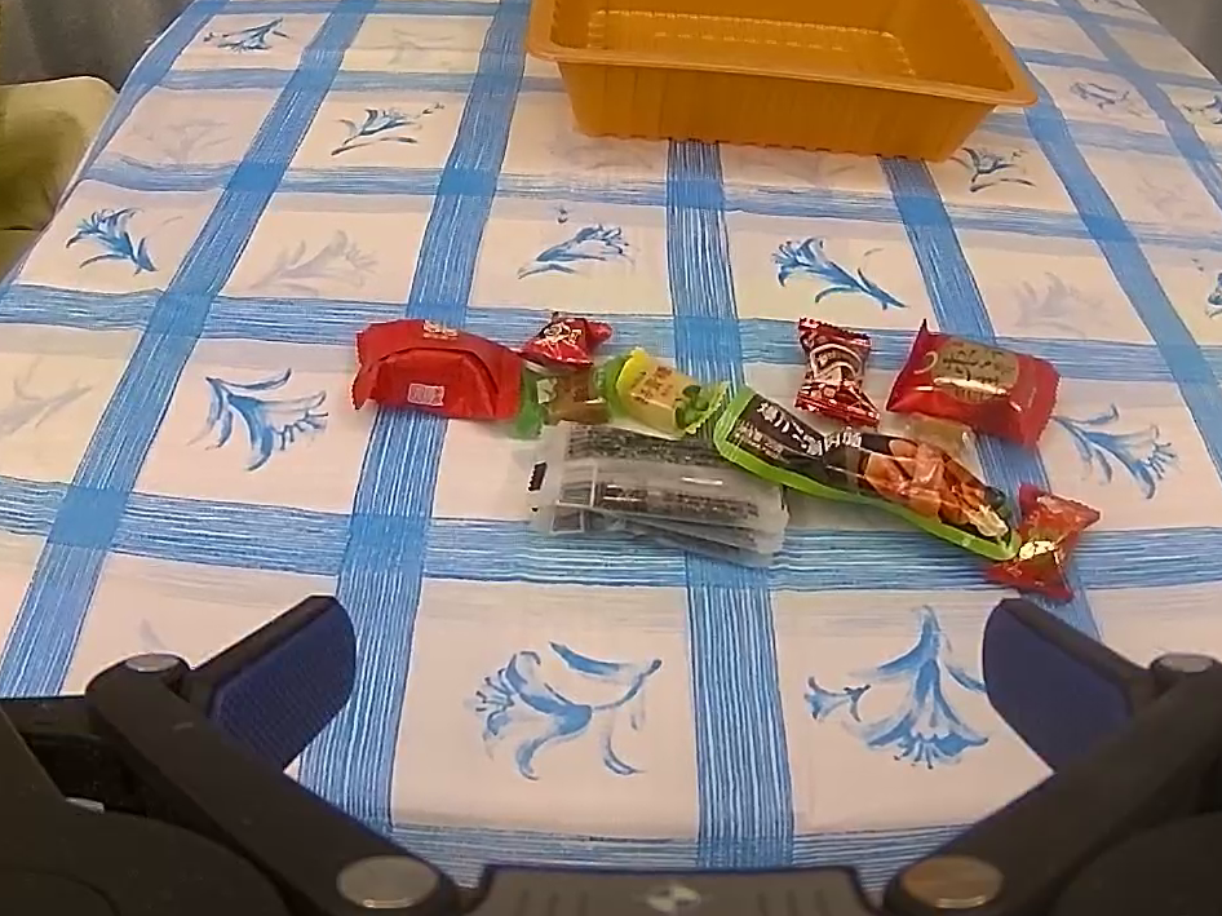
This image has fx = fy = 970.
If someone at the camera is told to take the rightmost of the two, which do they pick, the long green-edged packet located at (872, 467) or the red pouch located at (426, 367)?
the long green-edged packet
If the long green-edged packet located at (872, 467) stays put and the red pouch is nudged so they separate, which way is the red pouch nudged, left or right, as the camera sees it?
left
